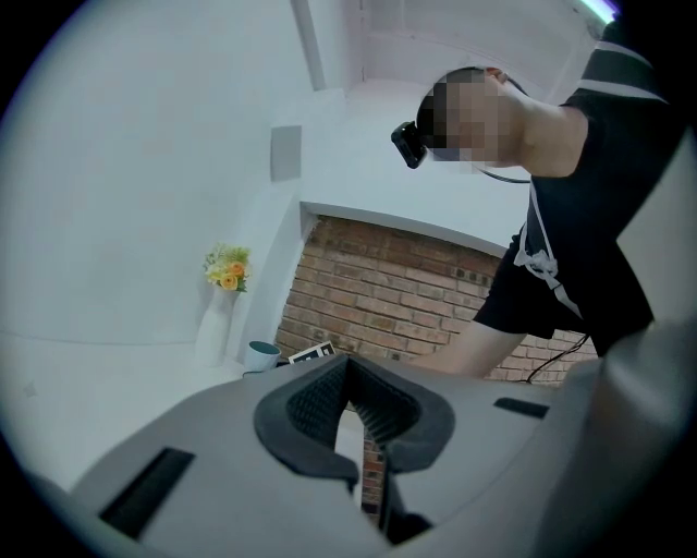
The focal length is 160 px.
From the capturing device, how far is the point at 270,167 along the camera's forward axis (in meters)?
0.579

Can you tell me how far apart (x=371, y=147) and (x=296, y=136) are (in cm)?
30.6

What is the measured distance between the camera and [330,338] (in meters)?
0.631

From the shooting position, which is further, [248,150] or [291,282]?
[291,282]

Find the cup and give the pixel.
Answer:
(261,354)

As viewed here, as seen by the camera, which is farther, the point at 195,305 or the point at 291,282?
the point at 291,282

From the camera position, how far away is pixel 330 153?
600mm

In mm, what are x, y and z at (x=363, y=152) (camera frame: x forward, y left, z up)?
(582, -63, 522)

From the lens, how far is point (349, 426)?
320mm

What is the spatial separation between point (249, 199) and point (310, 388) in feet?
2.246

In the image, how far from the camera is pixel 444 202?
570 mm

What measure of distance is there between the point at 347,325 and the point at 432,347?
353 millimetres

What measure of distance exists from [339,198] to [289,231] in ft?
0.784

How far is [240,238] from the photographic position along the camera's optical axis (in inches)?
21.25

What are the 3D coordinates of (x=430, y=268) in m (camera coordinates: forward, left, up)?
(0.662, -0.355, 0.040)

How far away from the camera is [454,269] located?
0.650 m

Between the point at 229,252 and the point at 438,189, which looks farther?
the point at 438,189

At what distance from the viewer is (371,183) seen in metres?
0.610
